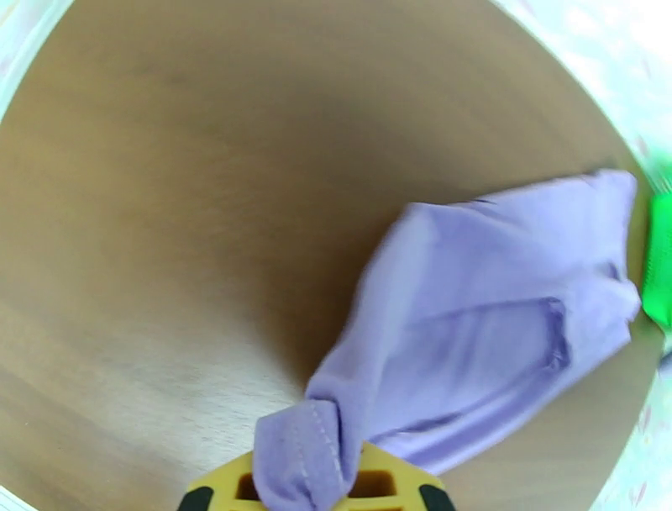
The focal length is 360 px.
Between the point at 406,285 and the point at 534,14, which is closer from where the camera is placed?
the point at 406,285

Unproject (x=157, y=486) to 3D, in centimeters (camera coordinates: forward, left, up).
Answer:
(22.4, 13.7, -18.4)

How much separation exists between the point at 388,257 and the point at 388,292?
0.079ft

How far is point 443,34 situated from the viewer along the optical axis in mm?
255

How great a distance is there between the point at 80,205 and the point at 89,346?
0.100 m

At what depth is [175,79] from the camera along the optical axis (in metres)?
0.208

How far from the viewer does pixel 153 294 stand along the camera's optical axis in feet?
0.713

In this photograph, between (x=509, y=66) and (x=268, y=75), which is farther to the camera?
(x=509, y=66)

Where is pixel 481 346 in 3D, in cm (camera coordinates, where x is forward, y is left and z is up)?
(28.3, -14.1, -7.2)

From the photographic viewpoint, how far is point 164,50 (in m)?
0.203

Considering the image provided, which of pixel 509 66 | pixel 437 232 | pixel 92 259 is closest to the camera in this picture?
pixel 92 259

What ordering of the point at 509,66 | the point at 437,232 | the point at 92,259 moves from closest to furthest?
the point at 92,259 → the point at 437,232 → the point at 509,66

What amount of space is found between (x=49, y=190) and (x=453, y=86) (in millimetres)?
334

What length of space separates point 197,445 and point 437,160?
289 millimetres

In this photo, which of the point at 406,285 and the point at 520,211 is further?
the point at 520,211

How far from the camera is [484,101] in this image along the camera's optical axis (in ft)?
0.882

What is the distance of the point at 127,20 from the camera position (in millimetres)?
191

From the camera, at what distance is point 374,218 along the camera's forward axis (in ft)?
0.821

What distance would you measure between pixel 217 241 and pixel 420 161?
160 millimetres

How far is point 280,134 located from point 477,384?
0.267 m

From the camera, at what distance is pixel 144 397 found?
219 mm

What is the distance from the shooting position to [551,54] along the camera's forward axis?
29.4cm

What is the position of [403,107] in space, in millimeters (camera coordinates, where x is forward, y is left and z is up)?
(250, -64, 122)
